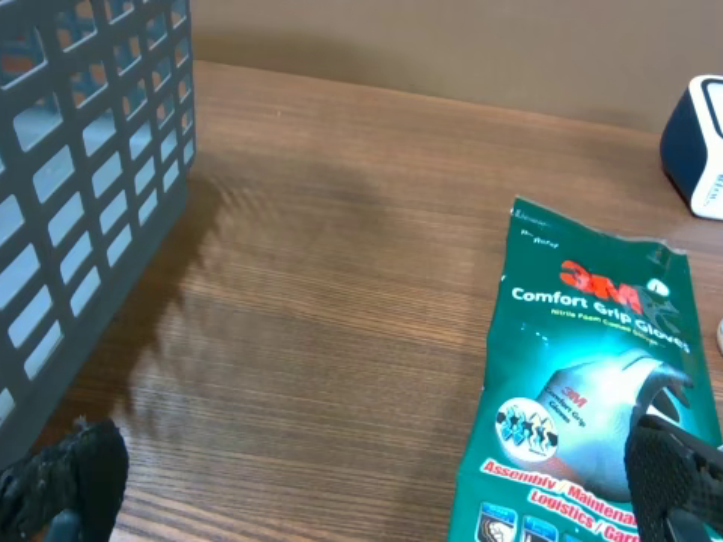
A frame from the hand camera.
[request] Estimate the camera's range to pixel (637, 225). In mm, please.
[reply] About 415 millimetres.
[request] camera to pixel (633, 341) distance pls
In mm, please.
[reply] About 282 millimetres.
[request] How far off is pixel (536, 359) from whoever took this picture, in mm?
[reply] About 270 millimetres.
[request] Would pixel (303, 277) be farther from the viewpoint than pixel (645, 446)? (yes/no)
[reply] Yes.
